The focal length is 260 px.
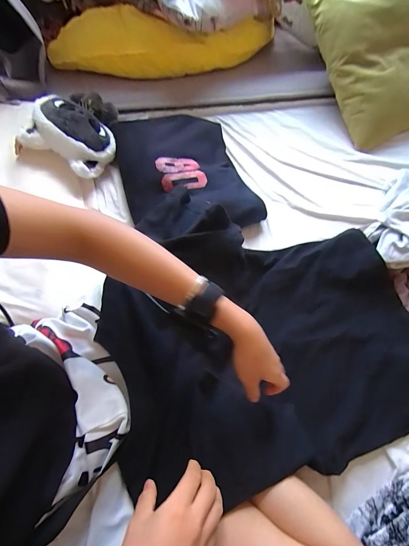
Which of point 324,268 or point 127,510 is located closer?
point 127,510

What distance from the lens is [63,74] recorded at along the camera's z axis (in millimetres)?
938

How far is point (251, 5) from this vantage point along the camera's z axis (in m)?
0.900

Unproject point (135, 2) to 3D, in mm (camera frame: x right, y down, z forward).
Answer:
(-167, -681, 851)

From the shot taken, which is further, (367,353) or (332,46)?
(332,46)

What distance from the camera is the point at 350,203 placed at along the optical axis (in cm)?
69.3

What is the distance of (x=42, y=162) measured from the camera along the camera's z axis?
2.324 feet

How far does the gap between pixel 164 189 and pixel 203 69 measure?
1.610ft

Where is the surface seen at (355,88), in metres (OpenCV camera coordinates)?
(0.428, -0.490, 0.790)

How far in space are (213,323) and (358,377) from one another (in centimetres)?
33.6

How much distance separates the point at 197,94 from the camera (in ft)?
2.987

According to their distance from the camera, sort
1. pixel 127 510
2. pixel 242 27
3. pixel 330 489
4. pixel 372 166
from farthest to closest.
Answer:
pixel 242 27
pixel 372 166
pixel 330 489
pixel 127 510

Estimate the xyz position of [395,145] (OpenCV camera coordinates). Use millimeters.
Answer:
(584, -363, 812)

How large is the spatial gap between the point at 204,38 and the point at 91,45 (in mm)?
319

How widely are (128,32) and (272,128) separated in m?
0.452

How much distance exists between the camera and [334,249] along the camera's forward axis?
1.877 ft

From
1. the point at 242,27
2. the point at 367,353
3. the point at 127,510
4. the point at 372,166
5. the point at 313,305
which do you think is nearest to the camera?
the point at 127,510

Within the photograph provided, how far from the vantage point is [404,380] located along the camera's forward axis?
41.6cm

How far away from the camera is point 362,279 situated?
1.775 feet

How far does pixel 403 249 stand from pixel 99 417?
631mm

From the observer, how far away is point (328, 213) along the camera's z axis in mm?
682

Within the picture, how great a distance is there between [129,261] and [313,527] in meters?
0.391

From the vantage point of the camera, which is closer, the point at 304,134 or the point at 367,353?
the point at 367,353
